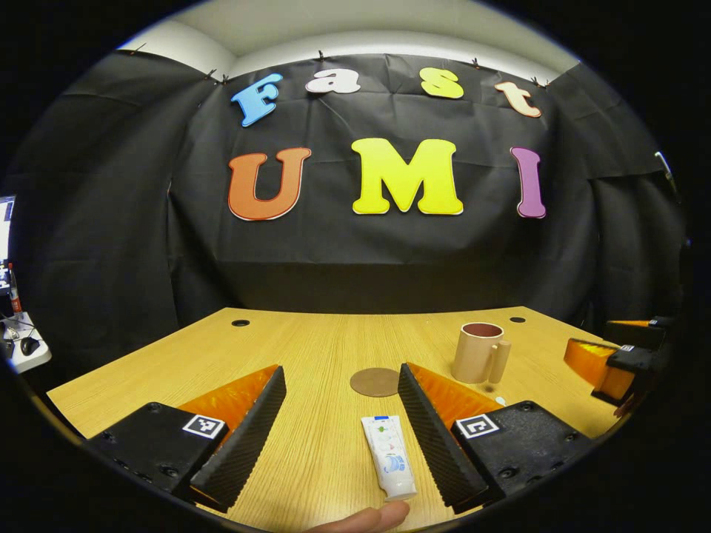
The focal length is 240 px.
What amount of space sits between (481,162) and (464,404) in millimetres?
836

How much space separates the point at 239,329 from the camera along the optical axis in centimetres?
51.5

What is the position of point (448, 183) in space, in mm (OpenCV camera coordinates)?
(295, -298, 666)

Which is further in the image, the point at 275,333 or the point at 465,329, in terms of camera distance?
the point at 275,333

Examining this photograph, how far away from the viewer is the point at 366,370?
366mm

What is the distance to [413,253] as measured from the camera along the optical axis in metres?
0.68

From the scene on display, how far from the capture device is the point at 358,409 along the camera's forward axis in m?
0.26

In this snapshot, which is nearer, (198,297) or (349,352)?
(349,352)

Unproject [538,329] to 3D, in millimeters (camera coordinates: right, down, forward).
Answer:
(497, 187, 477)

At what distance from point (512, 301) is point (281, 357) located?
0.75 metres

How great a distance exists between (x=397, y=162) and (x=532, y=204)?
493 millimetres

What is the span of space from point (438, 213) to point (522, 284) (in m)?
0.41

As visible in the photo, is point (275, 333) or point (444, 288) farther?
point (444, 288)

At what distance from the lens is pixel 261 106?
2.161 ft

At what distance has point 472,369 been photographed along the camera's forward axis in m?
0.30

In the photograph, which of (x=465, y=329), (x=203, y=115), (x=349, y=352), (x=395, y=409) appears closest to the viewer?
(x=395, y=409)

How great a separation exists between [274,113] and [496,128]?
83.2 cm

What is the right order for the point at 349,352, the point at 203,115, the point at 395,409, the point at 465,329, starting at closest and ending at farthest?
the point at 395,409 → the point at 465,329 → the point at 349,352 → the point at 203,115

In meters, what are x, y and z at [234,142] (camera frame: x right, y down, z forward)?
(-0.430, -0.513, 0.663)

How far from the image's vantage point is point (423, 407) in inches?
3.66

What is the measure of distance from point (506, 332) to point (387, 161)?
0.66 meters

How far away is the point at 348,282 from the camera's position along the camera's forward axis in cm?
68.9

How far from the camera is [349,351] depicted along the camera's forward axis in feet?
1.44
